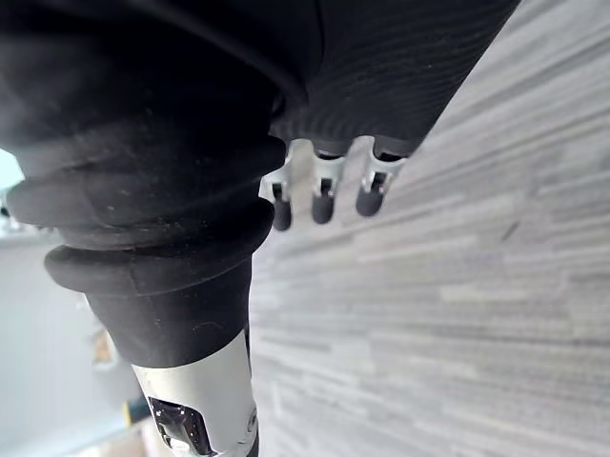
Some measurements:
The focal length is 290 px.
The spot at pixel (356,239) is how far from the camera in inches? Number only. Answer: 28.0
The spot at pixel (333,90) is how far from the camera in inches? Number only. Answer: 3.2
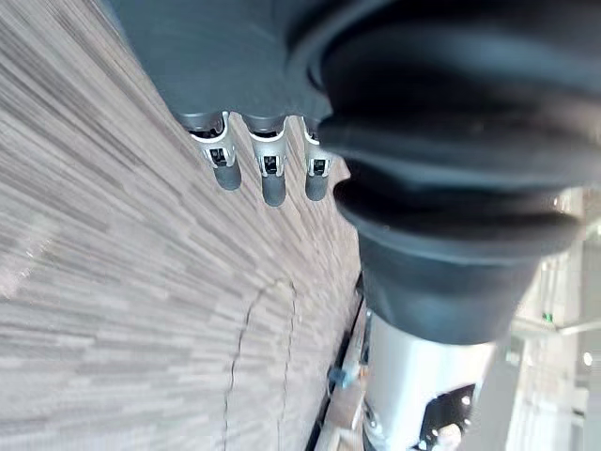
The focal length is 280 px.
The spot at pixel (521,272) is how far from the camera in inches? Number only. Answer: 2.8
The spot at pixel (374,286) is how far from the camera in inches? Number only. Answer: 3.6
